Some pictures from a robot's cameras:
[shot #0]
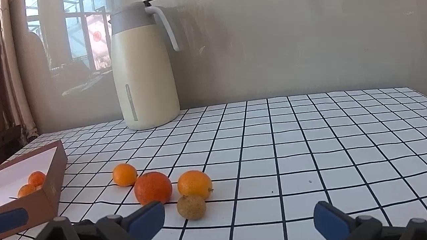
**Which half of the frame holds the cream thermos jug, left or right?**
Left.

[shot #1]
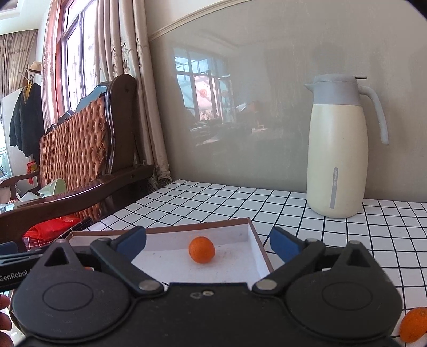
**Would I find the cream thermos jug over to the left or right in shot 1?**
Right.

